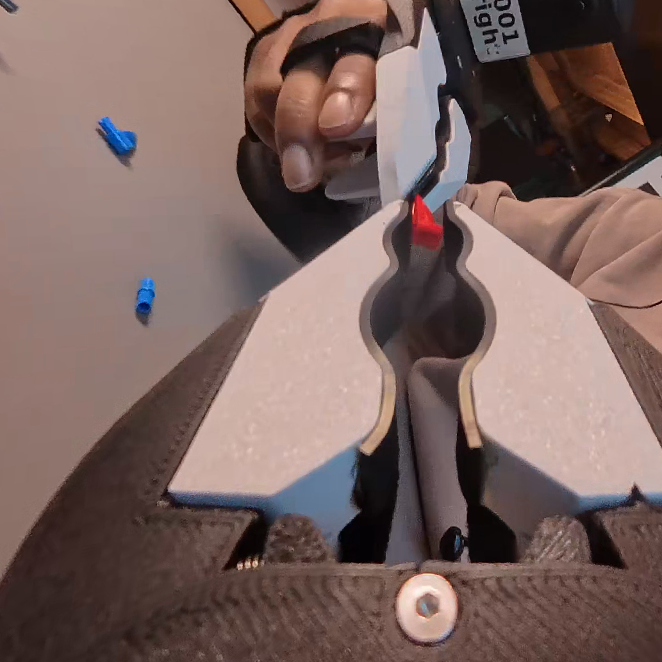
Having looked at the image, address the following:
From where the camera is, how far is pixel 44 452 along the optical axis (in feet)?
0.494

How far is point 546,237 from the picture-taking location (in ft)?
1.322

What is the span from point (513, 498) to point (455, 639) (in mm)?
23

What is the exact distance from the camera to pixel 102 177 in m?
0.227

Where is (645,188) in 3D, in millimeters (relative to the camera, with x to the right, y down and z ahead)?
(528, -239, 758)

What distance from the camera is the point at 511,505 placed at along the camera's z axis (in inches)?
2.81

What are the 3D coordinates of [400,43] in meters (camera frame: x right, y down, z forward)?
(0.025, -0.104, 0.171)

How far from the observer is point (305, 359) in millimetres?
87

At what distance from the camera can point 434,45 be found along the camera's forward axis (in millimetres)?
189

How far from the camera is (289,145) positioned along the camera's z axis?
192 mm

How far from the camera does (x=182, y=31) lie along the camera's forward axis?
40.3 centimetres

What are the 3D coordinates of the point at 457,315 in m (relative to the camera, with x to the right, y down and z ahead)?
(0.120, -0.017, 0.469)

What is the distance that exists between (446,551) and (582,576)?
0.743 ft

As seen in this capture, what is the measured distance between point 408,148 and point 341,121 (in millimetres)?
31

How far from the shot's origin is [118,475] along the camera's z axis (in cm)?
7.6
